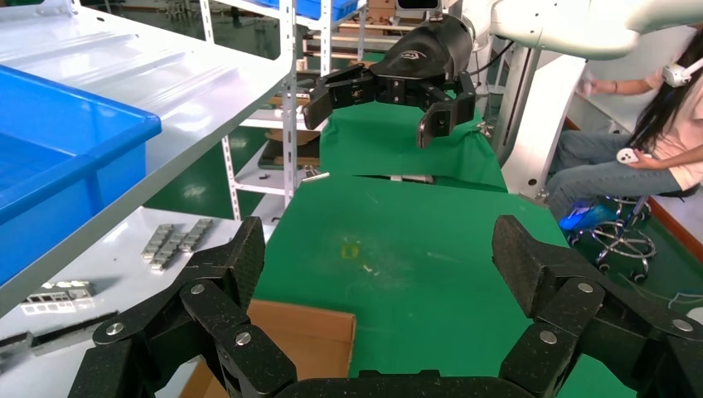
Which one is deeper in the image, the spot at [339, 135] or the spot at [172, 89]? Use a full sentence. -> Comparing the spot at [339, 135] and the spot at [172, 89], the more distant object is the spot at [339, 135].
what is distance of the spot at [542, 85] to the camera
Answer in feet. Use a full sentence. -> The camera is separated from the spot at [542, 85] by 5.8 feet.
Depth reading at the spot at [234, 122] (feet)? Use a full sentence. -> The spot at [234, 122] has a depth from the camera of 1.7 feet.
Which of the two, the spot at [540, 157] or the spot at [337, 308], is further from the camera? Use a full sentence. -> Given the spot at [540, 157] and the spot at [337, 308], the farther one from the lens is the spot at [540, 157].
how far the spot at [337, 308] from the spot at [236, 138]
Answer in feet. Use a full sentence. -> As the crow flies, the spot at [337, 308] to the spot at [236, 138] is 8.5 feet.
